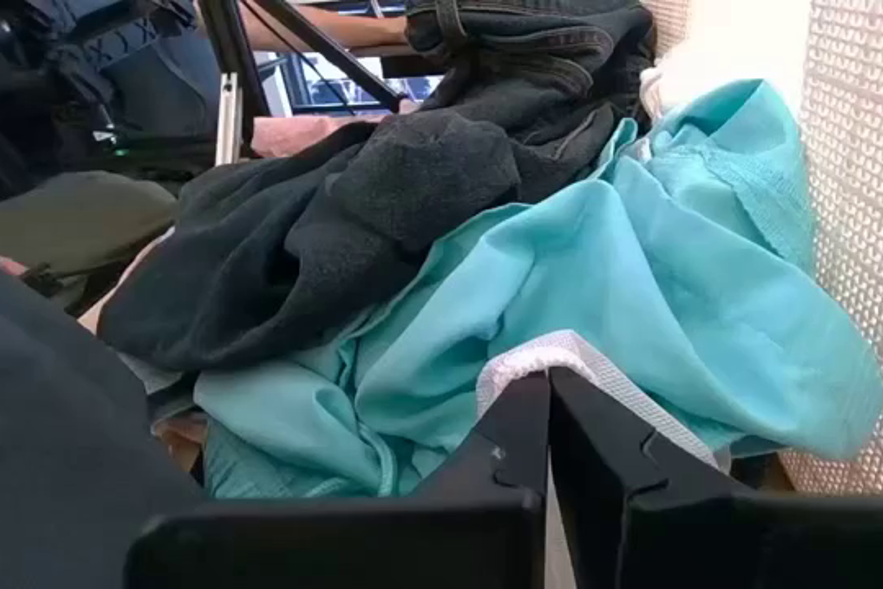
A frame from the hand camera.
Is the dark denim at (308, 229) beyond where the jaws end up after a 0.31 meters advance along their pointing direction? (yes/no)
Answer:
No
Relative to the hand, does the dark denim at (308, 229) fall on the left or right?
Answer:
left
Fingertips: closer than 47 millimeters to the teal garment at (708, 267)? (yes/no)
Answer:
No
